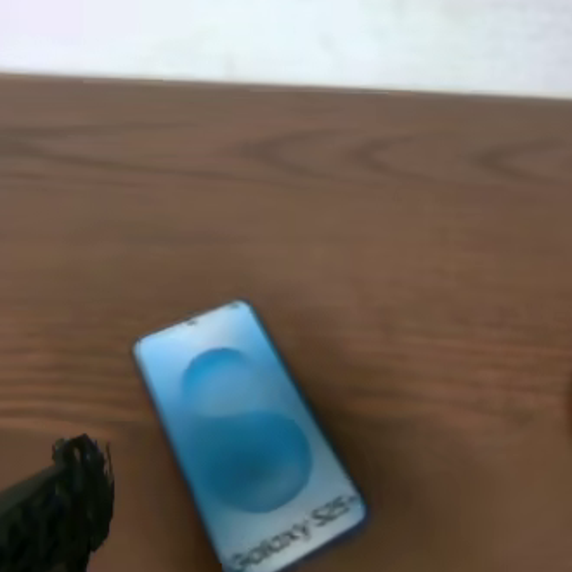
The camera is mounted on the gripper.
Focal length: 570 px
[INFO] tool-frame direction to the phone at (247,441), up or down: Down.
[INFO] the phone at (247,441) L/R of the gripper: Left.
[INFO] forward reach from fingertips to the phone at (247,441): 0.167 m.
